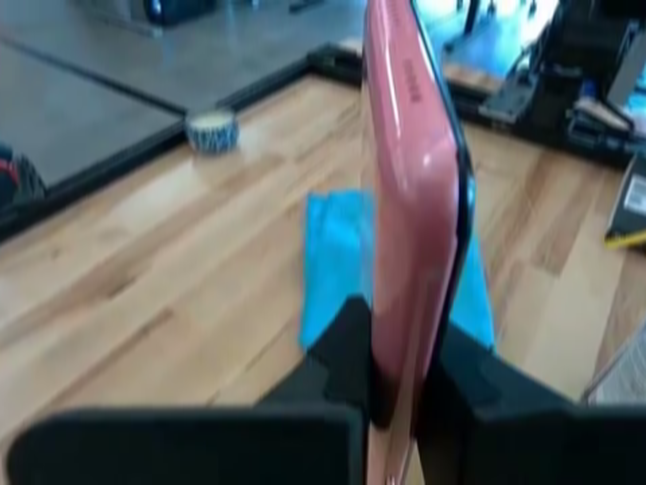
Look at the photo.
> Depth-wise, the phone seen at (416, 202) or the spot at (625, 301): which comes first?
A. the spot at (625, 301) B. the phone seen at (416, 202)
B
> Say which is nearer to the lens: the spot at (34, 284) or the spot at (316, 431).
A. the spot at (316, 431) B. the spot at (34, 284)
A
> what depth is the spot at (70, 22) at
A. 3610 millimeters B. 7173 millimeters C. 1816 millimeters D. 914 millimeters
A
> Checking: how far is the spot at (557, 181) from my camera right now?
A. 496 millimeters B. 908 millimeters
A
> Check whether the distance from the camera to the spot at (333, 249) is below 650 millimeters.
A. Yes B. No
A
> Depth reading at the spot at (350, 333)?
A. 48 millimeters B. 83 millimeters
B
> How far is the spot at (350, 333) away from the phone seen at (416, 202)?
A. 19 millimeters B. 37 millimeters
B
